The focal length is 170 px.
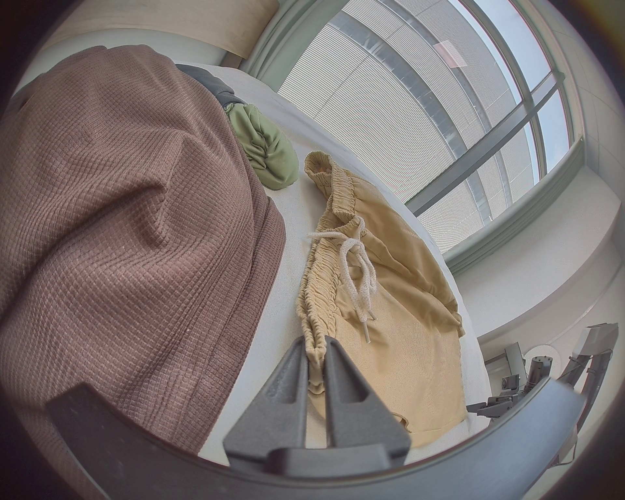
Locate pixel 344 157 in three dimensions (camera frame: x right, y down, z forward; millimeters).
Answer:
(119, -346, 577)

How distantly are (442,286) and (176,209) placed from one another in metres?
0.360

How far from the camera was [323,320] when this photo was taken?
0.101 m

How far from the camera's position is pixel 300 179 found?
9.22 inches

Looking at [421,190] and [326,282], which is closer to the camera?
[326,282]

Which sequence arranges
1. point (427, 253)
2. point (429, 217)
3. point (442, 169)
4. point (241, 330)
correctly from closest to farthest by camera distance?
point (241, 330)
point (427, 253)
point (442, 169)
point (429, 217)

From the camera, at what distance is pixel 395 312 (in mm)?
191

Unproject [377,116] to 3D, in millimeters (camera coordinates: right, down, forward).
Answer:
(432, -891, 896)

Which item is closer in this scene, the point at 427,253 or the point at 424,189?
the point at 427,253

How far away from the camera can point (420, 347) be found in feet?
0.612

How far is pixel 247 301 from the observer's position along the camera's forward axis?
91 mm

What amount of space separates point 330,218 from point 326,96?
113.2 cm

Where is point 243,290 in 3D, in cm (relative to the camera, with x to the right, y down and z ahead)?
(-4.0, 2.3, 9.2)

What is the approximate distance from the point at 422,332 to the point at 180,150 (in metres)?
0.319

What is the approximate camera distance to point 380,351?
0.445 ft

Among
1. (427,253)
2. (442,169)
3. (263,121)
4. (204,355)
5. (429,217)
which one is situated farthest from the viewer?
(429,217)

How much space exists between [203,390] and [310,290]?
0.085 meters

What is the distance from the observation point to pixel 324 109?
88.8 centimetres

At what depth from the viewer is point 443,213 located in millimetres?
1256

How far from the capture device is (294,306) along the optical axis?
119 millimetres

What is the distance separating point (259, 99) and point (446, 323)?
718 mm

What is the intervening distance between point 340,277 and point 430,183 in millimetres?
1563

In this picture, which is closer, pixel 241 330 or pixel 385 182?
pixel 241 330
